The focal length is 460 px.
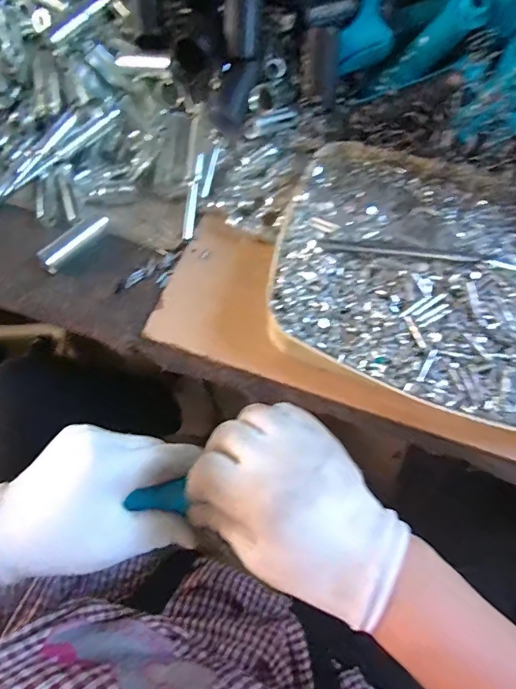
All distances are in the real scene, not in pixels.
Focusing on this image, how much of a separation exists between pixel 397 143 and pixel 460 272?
0.142 metres

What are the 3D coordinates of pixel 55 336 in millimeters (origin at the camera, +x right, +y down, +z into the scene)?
(-317, -13, 714)

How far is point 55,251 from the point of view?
0.426 metres

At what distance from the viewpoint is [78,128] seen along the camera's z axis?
47.9cm

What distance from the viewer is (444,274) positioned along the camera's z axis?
36.2 centimetres

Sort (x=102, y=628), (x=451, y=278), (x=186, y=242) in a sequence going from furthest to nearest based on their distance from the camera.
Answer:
1. (x=186, y=242)
2. (x=451, y=278)
3. (x=102, y=628)

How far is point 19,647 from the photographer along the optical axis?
0.850ft

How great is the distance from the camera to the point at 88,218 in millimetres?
448

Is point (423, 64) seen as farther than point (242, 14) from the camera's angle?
Yes

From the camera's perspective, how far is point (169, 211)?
0.471 m

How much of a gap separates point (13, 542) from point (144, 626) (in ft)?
0.353

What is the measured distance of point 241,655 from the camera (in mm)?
353

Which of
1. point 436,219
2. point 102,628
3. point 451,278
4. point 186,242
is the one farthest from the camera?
point 186,242

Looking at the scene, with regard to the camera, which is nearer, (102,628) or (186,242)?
(102,628)

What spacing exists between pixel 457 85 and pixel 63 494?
0.440 meters

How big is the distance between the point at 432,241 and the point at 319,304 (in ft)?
0.382

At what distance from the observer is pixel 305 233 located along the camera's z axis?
39.0cm

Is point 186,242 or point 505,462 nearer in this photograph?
point 505,462

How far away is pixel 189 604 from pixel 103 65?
1.770 feet

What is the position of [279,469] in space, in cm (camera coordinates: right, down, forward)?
(1.1, 6.3, 23.1)

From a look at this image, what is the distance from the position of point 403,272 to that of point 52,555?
0.309m

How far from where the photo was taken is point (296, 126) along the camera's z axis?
1.486 ft

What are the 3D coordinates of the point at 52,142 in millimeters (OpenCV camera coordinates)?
(-214, -210, 475)
